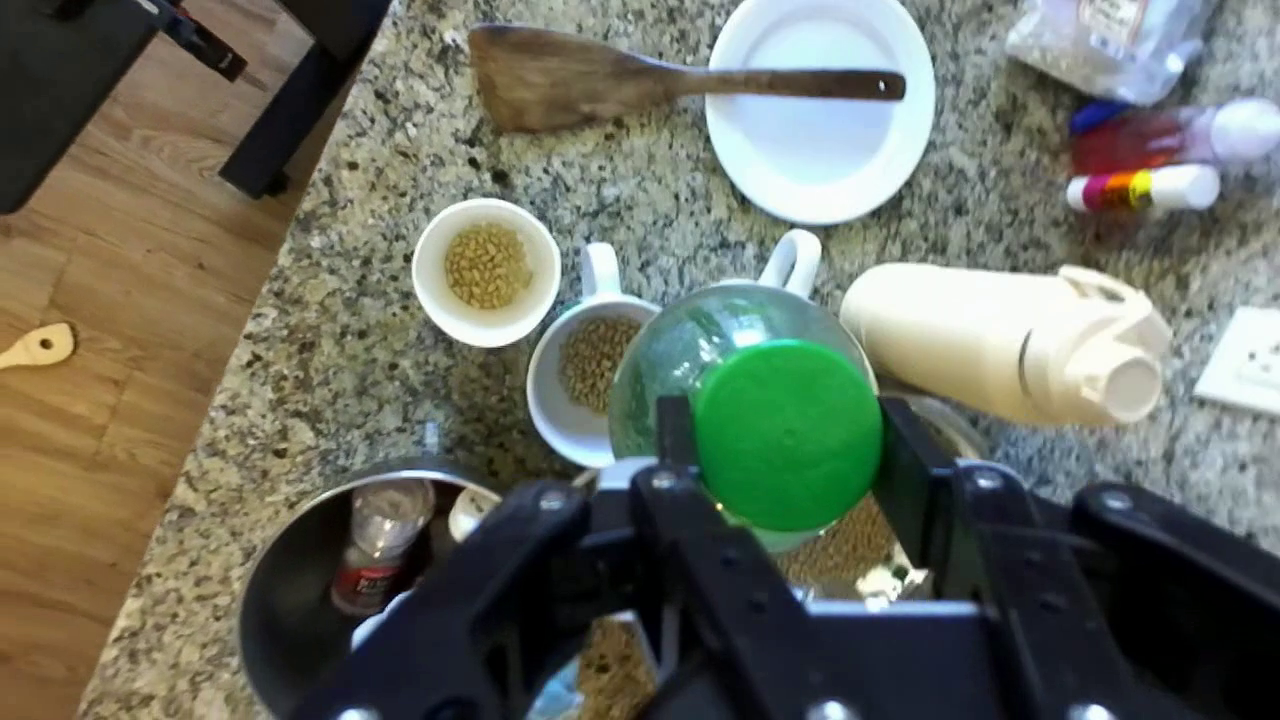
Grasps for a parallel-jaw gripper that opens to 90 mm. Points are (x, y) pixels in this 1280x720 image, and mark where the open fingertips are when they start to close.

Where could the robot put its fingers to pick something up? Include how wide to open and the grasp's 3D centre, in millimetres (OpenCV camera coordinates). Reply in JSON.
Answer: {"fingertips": [[415, 307], [491, 188]], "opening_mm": 90, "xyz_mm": [-123, -72, 468]}

